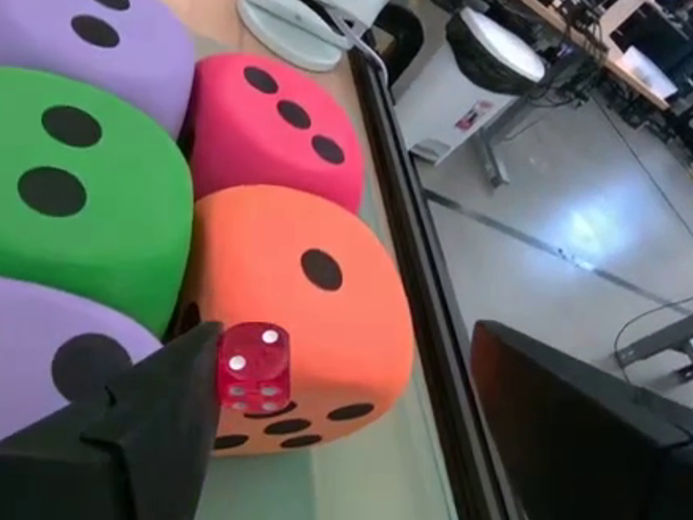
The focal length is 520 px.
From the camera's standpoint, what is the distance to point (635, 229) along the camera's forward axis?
11.479 ft

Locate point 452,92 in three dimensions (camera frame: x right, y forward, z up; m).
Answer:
(0.404, 2.034, 0.644)

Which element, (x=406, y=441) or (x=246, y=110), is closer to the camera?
(x=246, y=110)

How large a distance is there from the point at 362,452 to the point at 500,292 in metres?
1.917

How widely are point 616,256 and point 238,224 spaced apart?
322.5 centimetres

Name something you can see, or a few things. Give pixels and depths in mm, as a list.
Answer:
- tiny red die (256,368): 98 mm
- orange die (311,309): 160 mm

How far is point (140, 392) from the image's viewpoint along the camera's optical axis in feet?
0.232

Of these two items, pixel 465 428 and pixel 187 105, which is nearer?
pixel 187 105

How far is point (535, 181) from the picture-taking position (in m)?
2.979

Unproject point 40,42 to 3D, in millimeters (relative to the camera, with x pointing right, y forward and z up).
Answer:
(-97, 155, 69)

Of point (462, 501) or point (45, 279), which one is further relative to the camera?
point (462, 501)

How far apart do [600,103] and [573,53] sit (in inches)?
107.71

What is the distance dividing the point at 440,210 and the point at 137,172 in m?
2.068

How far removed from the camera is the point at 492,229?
234.1cm

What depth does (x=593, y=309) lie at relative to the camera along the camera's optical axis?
2468 mm

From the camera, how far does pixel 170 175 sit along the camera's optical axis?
0.155 meters

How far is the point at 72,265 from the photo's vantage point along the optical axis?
0.120m

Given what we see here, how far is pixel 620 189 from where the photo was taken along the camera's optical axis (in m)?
3.847
